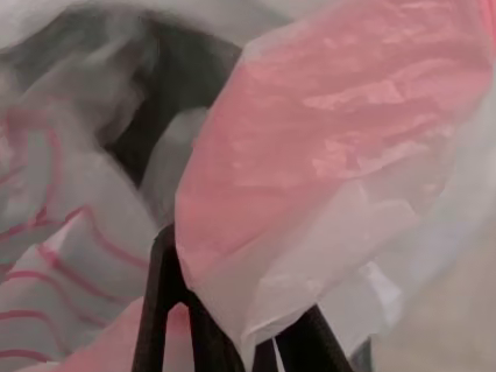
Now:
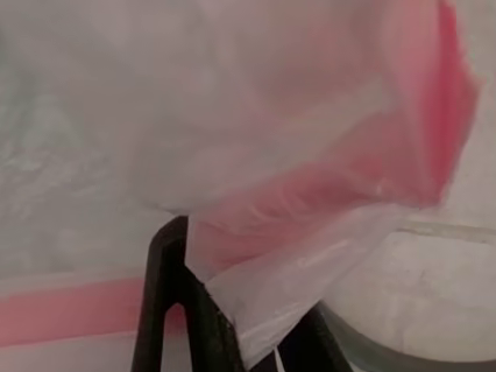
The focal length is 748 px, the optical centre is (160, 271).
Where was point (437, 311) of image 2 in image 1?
out of view
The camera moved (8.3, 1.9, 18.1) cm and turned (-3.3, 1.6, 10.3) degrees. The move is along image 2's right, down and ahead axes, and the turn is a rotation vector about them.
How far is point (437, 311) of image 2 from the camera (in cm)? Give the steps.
Match in image 1: out of view, so can't triangulate
Depth ≈ 41.4 cm
